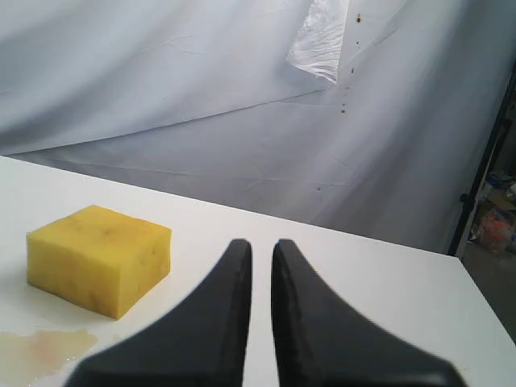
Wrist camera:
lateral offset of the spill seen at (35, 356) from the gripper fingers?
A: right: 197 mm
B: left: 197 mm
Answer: B
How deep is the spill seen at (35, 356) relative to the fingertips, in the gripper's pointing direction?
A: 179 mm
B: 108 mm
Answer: A
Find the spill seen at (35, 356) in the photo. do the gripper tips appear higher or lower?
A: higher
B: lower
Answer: A
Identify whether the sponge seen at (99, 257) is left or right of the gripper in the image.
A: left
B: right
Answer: A
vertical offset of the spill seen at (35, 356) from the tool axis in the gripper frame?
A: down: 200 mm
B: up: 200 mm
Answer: A
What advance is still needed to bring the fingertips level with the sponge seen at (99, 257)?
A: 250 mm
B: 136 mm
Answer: A
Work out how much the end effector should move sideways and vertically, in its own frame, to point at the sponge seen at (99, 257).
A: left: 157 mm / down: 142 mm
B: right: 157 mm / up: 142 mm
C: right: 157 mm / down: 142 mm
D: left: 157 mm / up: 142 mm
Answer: A
